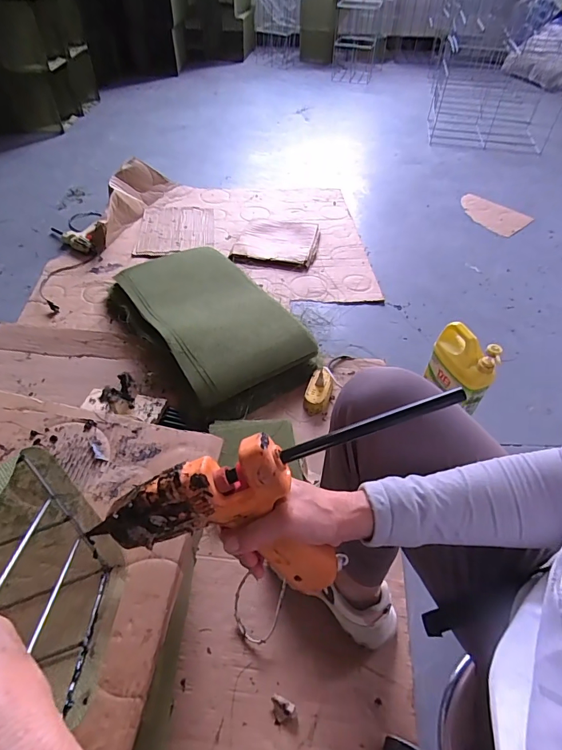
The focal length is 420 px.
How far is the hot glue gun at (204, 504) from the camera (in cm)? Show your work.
Edge pixels: (107, 513), (338, 570)
Real size ≈ 19.8 cm
Size in pixels = √((338 − 107)² + (570 − 513)²) = 238 px
Distance from the camera = focal length × real size / size in pixels = 420 × 19.8 / 238 = 34.9 cm
